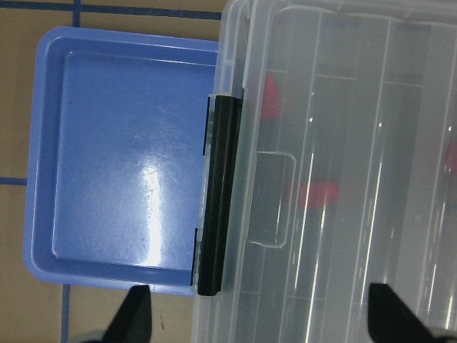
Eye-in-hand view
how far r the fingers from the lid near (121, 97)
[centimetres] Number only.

38.6

